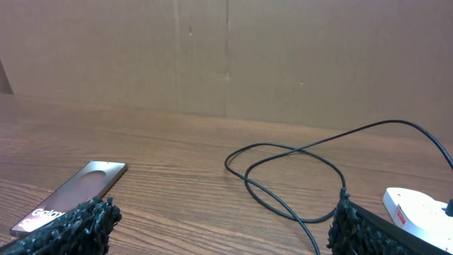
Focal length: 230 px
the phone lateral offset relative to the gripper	225 millimetres left
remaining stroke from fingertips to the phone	231 millimetres
